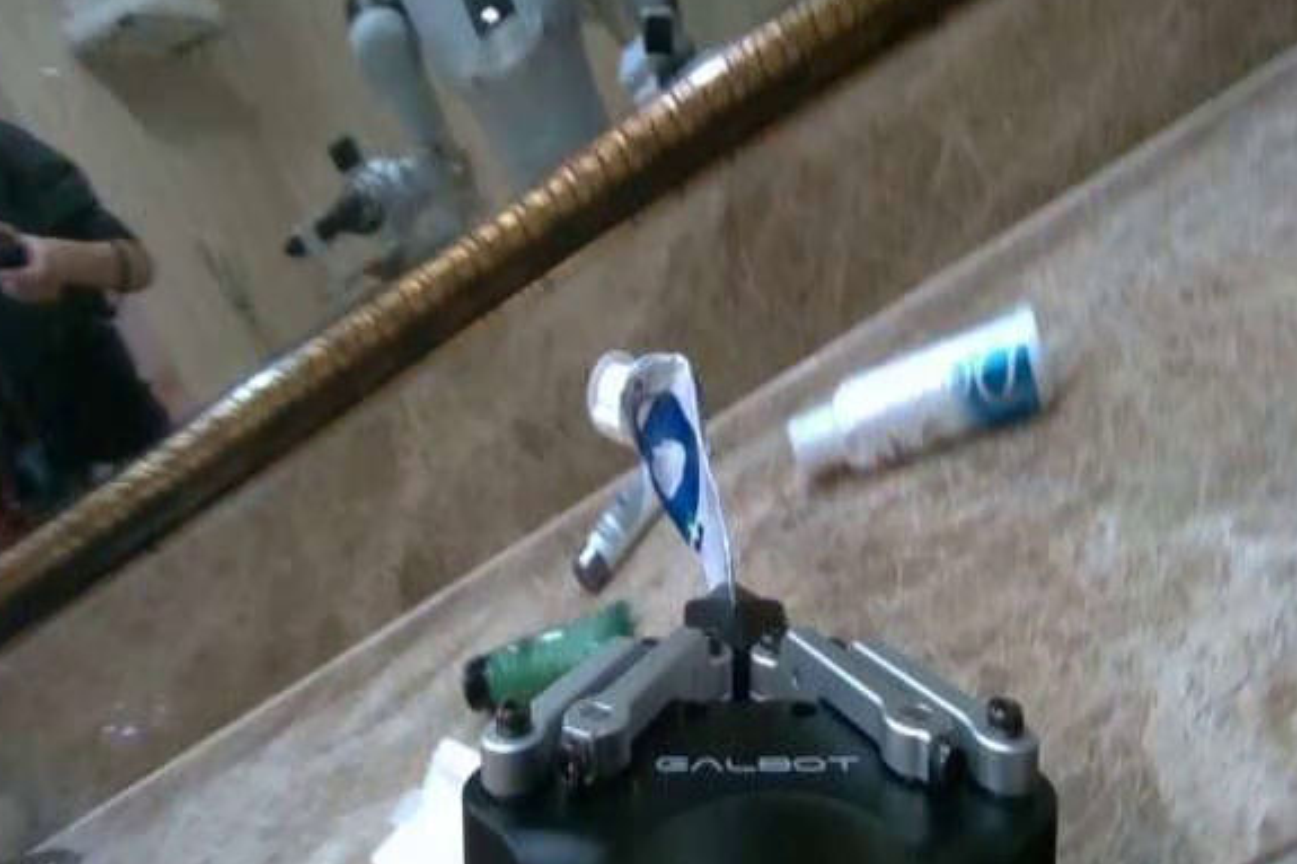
Tip to tip, the white tube @ (982, 377) measures about 5.4 in.
